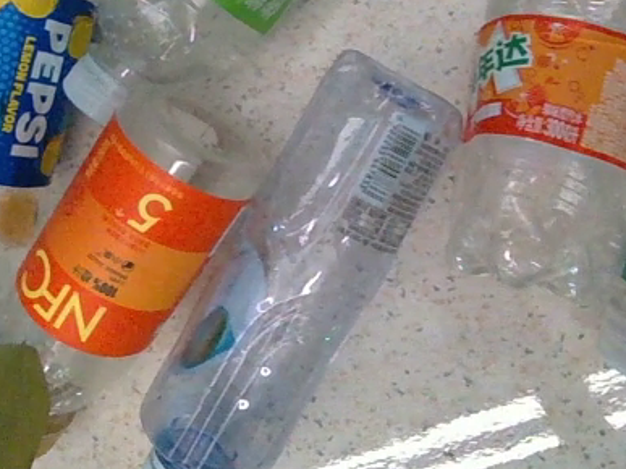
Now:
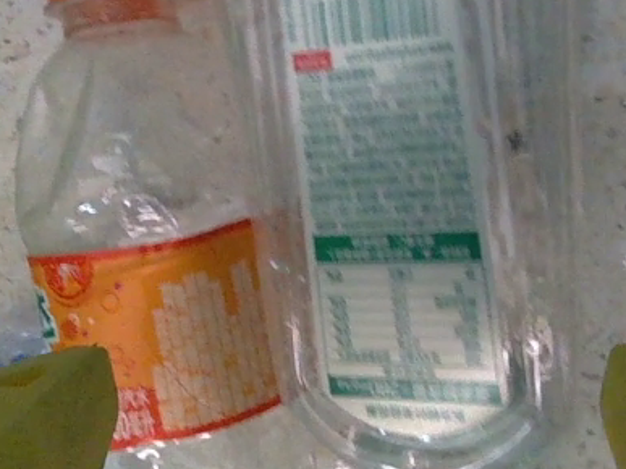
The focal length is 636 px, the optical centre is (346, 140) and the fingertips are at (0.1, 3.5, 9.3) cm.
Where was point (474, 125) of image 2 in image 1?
out of view
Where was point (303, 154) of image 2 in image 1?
out of view
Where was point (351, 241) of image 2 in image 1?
out of view
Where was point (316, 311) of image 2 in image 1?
out of view
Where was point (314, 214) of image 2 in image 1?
out of view
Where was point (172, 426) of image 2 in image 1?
[585, 144]
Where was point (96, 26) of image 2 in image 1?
out of view
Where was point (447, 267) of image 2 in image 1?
out of view
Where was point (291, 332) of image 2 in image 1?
out of view
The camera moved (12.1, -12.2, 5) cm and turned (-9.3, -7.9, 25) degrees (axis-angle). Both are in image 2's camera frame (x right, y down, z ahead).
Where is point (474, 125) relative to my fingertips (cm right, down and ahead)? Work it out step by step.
Same point in image 1: out of view, so can't triangulate
Depth: about 9.2 cm
Right of the camera = (x - centre x) * depth / focal length = (474 - 346) * 9.2 / 636 = 1.9 cm
Down from the camera = (y - centre y) * depth / focal length = (125 - 140) * 9.2 / 636 = -0.2 cm
From the fingertips = (right, down, depth) - fingertips = (1.9, -0.2, 9.2) - (0.1, 3.5, 9.3) = (1.8, -3.7, -0.1) cm
Would the fingertips close on that exact spot? no
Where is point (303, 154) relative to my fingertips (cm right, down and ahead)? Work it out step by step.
Same point in image 1: out of view, so can't triangulate
Depth: about 10.0 cm
Right of the camera = (x - centre x) * depth / focal length = (303 - 346) * 10.0 / 636 = -0.7 cm
Down from the camera = (y - centre y) * depth / focal length = (154 - 140) * 10.0 / 636 = 0.2 cm
From the fingertips = (right, down, depth) - fingertips = (-0.7, 0.2, 10.0) - (0.1, 3.5, 9.3) = (-0.8, -3.3, 0.7) cm
Would the fingertips close on that exact spot? no
